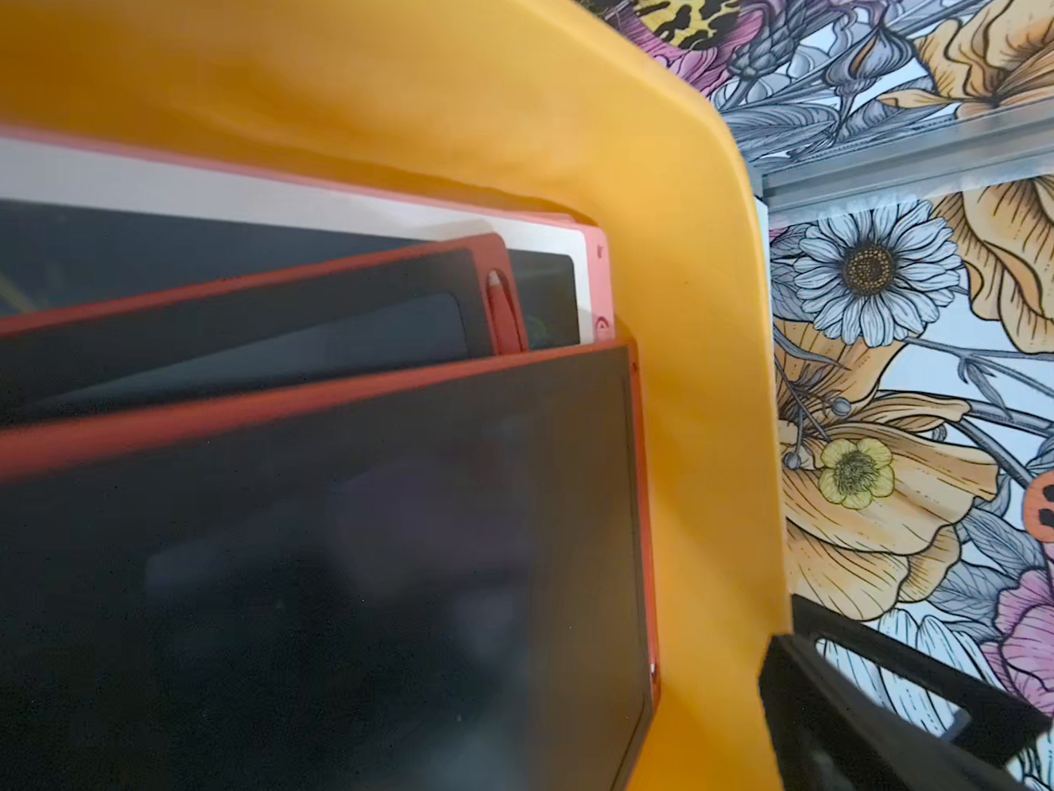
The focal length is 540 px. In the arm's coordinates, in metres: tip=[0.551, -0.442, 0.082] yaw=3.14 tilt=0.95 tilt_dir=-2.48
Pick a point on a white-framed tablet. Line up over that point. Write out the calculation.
White-framed tablet: pixel (164, 193)
Where the gripper would land: (379, 611)
Error right in the image ≈ -0.043 m
Error up in the image ≈ 0.081 m
Image right, in the arm's axes = (cos(yaw), sin(yaw)) = (cos(3.14), sin(3.14)) = (-1.000, 0.002)
Image up, in the arm's axes = (-sin(yaw), cos(yaw)) = (-0.002, -1.000)
Move = error right × image right + error up × image up = -0.043 × (-1.000, 0.002) + 0.081 × (-0.002, -1.000) = (0.043, -0.081) m
Goal = tip + move = (0.551, -0.442) + (0.043, -0.081) = (0.594, -0.523) m
Length of the move = √(0.043² + (-0.081)²) = 0.092 m
Lined up before moving (within 0.02 m)? 0.092 ≥ 0.02, so no
